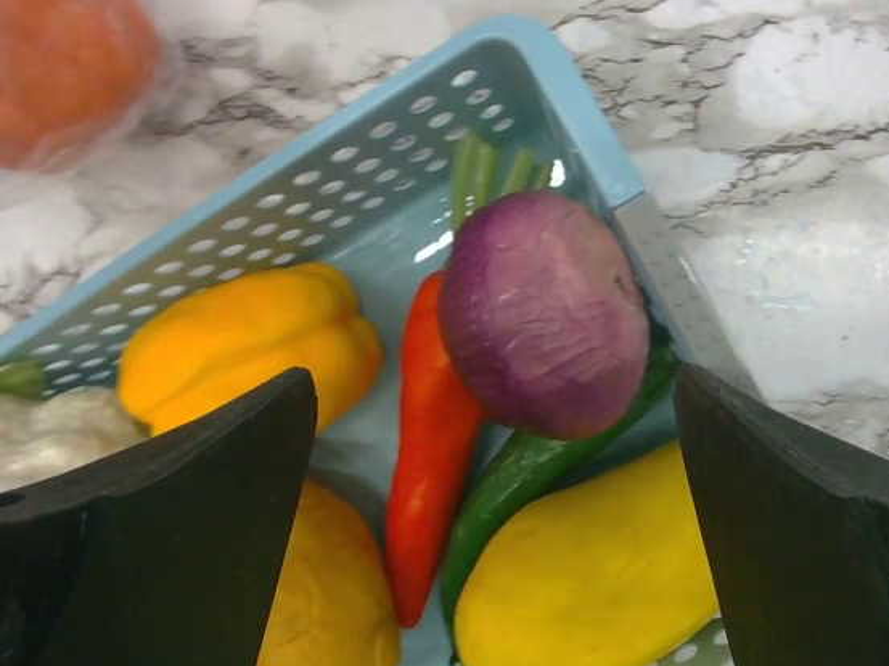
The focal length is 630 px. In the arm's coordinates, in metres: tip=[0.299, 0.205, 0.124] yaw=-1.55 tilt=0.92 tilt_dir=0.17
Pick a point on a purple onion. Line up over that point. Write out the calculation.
Purple onion: at (544, 309)
Going straight down, the gripper lands at: (505, 377)
Error right in the image ≈ 0.010 m
Error up in the image ≈ 0.018 m
Image right, in the arm's axes = (cos(yaw), sin(yaw)) = (cos(-1.55), sin(-1.55)) = (0.021, -1.000)
Image up, in the arm's axes = (-sin(yaw), cos(yaw)) = (1.000, 0.021)
Move = error right × image right + error up × image up = 0.010 × (0.021, -1.000) + 0.018 × (1.000, 0.021) = (0.018, -0.010) m
Target = tip + move = (0.299, 0.205) + (0.018, -0.010) = (0.317, 0.195) m
Length of the move = √(0.018² + (-0.010)²) = 0.021 m
Lined up before the move (within 0.02 m)? 0.021 ≥ 0.02, so no
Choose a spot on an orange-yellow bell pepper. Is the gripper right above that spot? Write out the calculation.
Orange-yellow bell pepper: at (241, 341)
Going straight down, the gripper lands at: (505, 377)
Error right in the image ≈ -0.098 m
Error up in the image ≈ 0.008 m
Image right, in the arm's axes = (cos(yaw), sin(yaw)) = (cos(-1.55), sin(-1.55)) = (0.021, -1.000)
Image up, in the arm's axes = (-sin(yaw), cos(yaw)) = (1.000, 0.021)
Move = error right × image right + error up × image up = -0.098 × (0.021, -1.000) + 0.008 × (1.000, 0.021) = (0.006, 0.098) m
Target = tip + move = (0.299, 0.205) + (0.006, 0.098) = (0.305, 0.303) m
Length of the move = √(0.006² + 0.098²) = 0.098 m
Lined up (within 0.02 m)? 0.098 ≥ 0.02, so no
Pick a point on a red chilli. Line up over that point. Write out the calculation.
Red chilli: at (431, 433)
Going straight down, the gripper lands at: (505, 377)
Error right in the image ≈ -0.043 m
Error up in the image ≈ -0.027 m
Image right, in the arm's axes = (cos(yaw), sin(yaw)) = (cos(-1.55), sin(-1.55)) = (0.021, -1.000)
Image up, in the arm's axes = (-sin(yaw), cos(yaw)) = (1.000, 0.021)
Move = error right × image right + error up × image up = -0.043 × (0.021, -1.000) + (-0.027) × (1.000, 0.021) = (-0.028, 0.042) m
Target = tip + move = (0.299, 0.205) + (-0.028, 0.042) = (0.271, 0.247) m
Length of the move = √((-0.028)² + 0.042²) = 0.050 m
Lined up before the move (within 0.02 m)? 0.050 ≥ 0.02, so no
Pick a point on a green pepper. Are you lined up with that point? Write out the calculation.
Green pepper: at (531, 473)
Going straight down, the gripper lands at: (505, 377)
Error right in the image ≈ -0.006 m (measured parallel to the ground, though from here the point appears right of the landing spot)
Error up in the image ≈ -0.041 m
Image right, in the arm's axes = (cos(yaw), sin(yaw)) = (cos(-1.55), sin(-1.55)) = (0.021, -1.000)
Image up, in the arm's axes = (-sin(yaw), cos(yaw)) = (1.000, 0.021)
Move = error right × image right + error up × image up = -0.006 × (0.021, -1.000) + (-0.041) × (1.000, 0.021) = (-0.041, 0.005) m
Target = tip + move = (0.299, 0.205) + (-0.041, 0.005) = (0.258, 0.210) m
Length of the move = √((-0.041)² + 0.005²) = 0.041 m
Lined up (within 0.02 m)? 0.041 ≥ 0.02, so no
